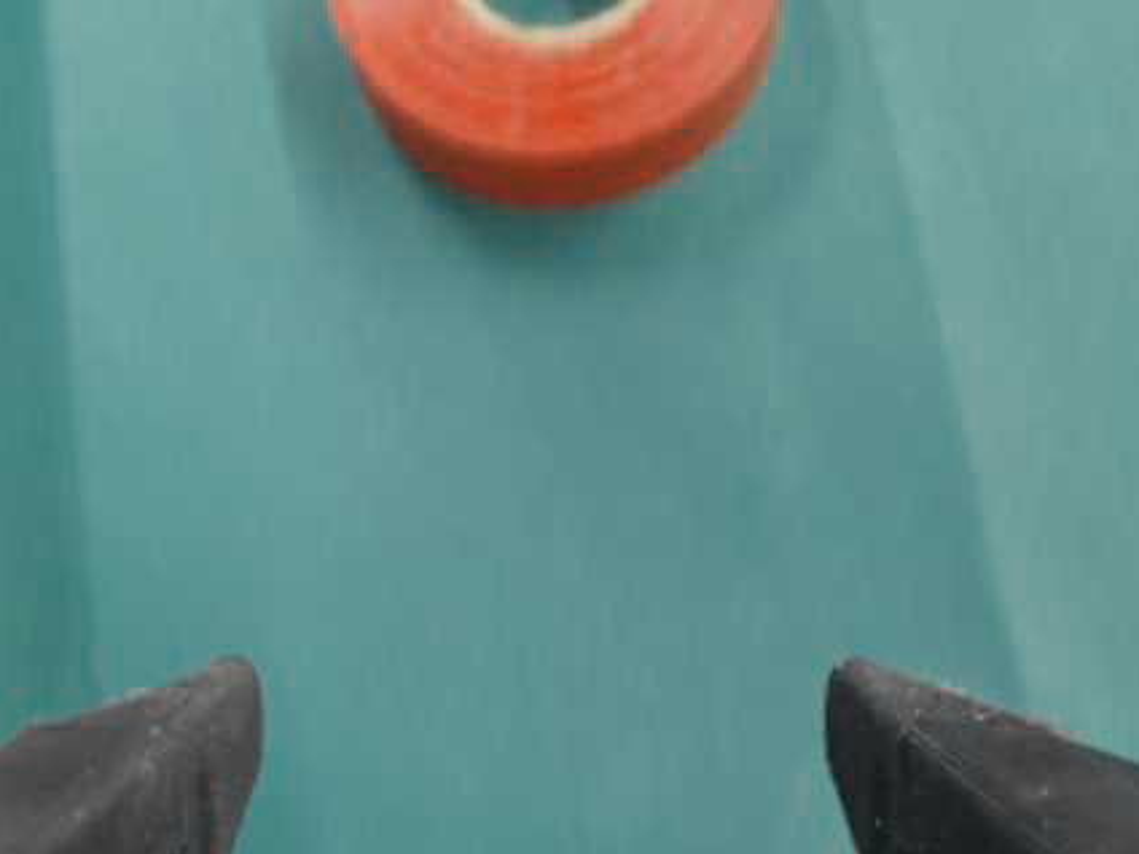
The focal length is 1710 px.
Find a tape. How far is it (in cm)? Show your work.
Pixel: (560, 95)
Edge pixels: (372, 104), (748, 104)
Apparent span = 748 − 372 = 376 px
Real span ≈ 6.0 cm
Depth = focal length × real span ÷ apparent span = 1710 × 6.0 ÷ 376 = 27.3 cm
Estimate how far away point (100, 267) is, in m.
0.286
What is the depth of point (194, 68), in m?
0.293
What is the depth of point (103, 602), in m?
0.274
